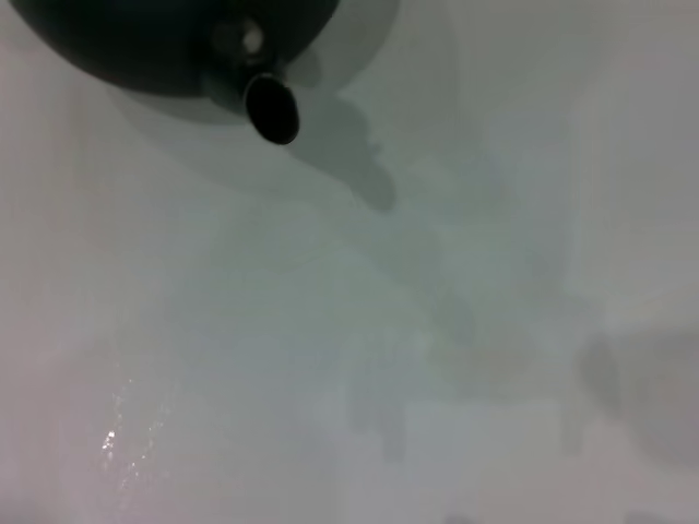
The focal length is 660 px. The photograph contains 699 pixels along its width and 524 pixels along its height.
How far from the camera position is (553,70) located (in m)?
0.286

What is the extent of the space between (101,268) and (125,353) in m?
0.036

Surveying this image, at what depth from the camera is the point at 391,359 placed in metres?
0.259

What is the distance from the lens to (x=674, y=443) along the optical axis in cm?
25.4

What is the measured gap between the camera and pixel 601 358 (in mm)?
260

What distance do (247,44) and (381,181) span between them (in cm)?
8.7

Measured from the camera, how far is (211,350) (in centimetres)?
25.9

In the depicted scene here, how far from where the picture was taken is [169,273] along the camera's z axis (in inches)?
10.43

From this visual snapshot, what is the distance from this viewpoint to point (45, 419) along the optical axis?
0.253 m

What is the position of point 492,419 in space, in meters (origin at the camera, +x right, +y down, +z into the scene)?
(0.052, 0.060, 0.255)

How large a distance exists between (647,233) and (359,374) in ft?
0.427

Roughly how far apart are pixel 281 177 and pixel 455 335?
0.096 metres

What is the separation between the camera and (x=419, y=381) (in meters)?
0.257

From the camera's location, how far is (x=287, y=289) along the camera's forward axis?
26.4 cm

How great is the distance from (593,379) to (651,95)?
0.124m

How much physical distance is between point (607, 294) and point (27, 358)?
228mm

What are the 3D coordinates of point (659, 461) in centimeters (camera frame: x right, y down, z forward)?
(11.4, 7.5, 25.2)

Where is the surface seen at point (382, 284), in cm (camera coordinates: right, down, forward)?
(1.0, 0.8, 26.5)
